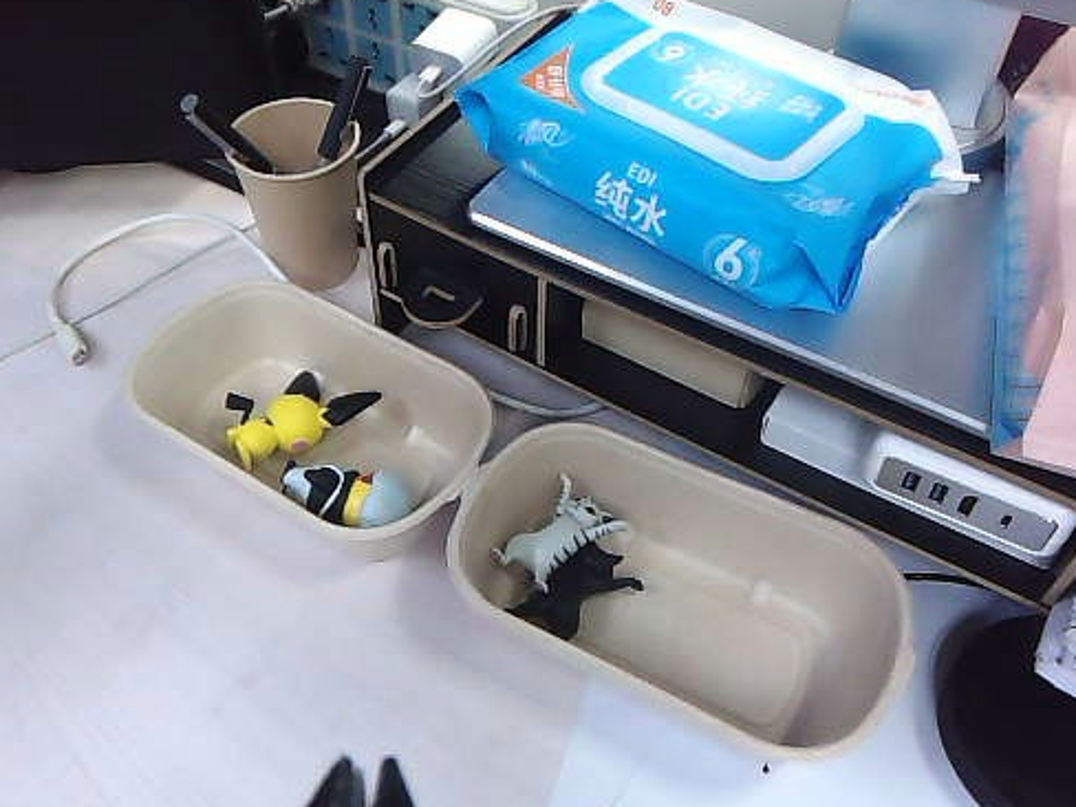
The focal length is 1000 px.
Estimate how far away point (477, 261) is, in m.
0.484
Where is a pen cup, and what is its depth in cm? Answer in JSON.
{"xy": [305, 203], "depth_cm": 55.7}
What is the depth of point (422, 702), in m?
0.437
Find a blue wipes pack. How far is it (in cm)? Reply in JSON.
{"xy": [735, 146], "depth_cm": 42.6}
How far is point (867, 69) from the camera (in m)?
0.458
